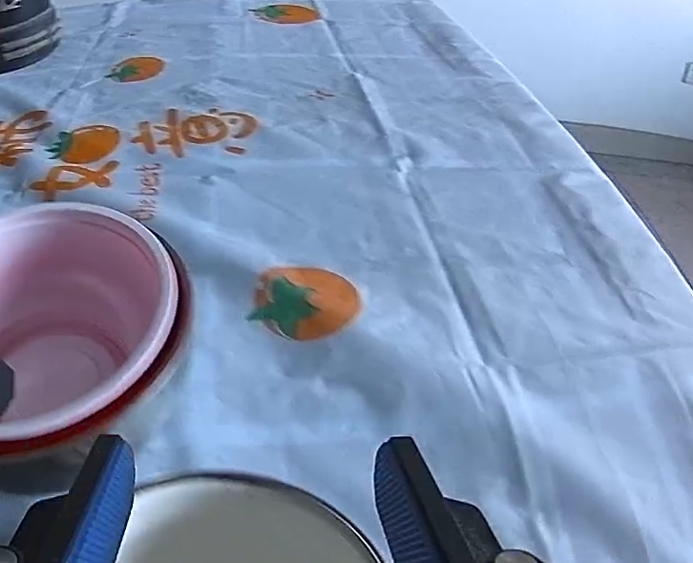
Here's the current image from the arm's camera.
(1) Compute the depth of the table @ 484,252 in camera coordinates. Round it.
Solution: Around 34 centimetres.
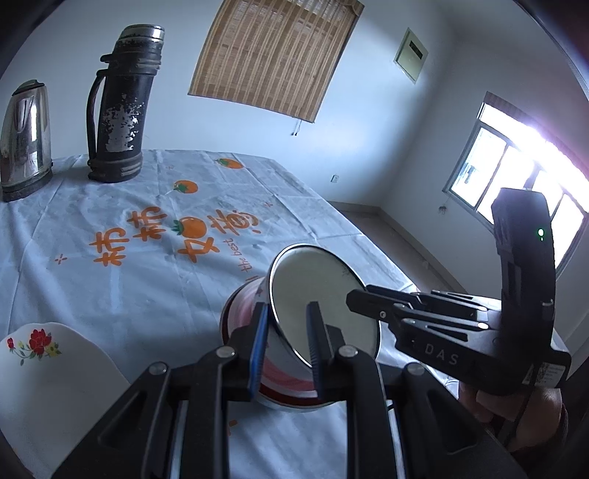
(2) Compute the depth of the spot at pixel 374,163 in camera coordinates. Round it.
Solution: Around 262 centimetres.
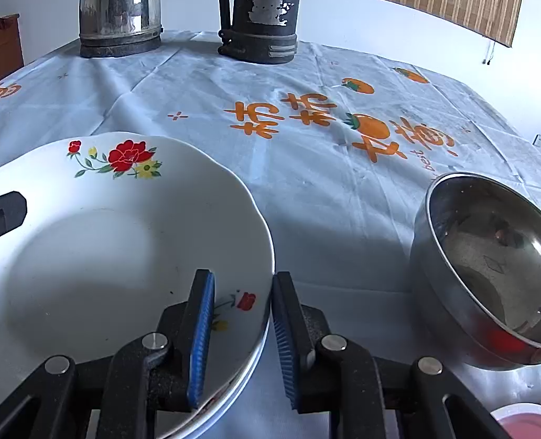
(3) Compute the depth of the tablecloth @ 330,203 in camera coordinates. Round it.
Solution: Around 23 centimetres.
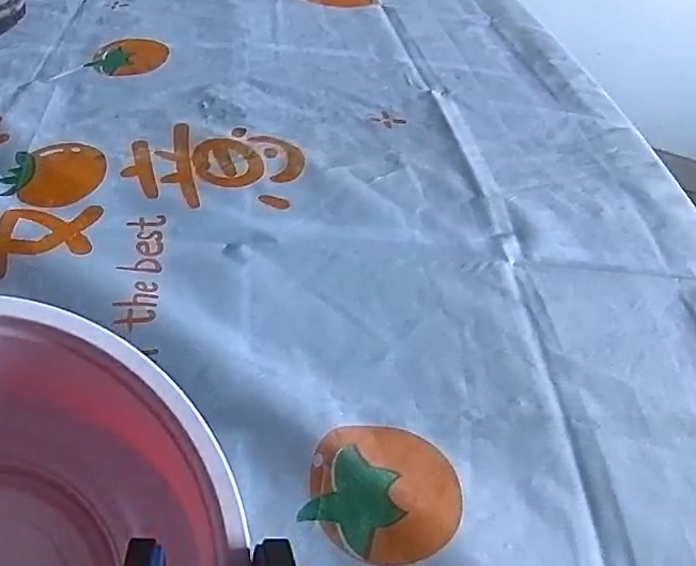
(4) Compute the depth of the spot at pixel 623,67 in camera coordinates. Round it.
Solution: Around 186 centimetres.
